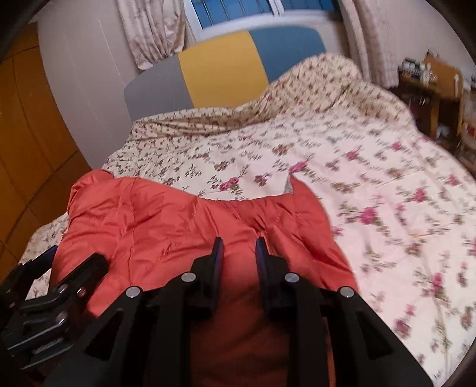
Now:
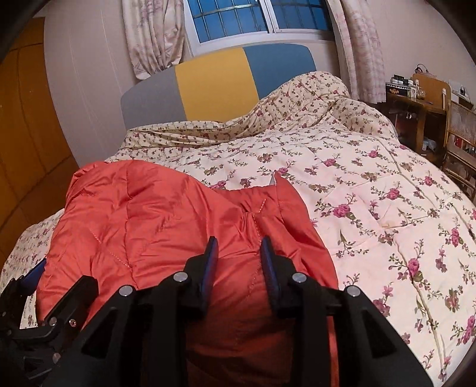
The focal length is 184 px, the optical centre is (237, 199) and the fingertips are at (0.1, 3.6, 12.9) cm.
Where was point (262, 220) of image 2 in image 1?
[277, 238]
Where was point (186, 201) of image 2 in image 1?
[194, 226]
